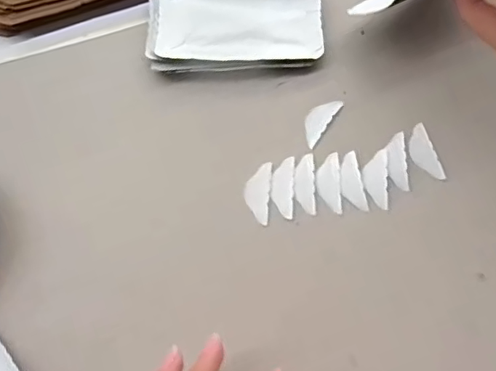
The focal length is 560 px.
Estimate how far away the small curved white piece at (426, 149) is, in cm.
37.9
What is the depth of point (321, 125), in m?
0.39
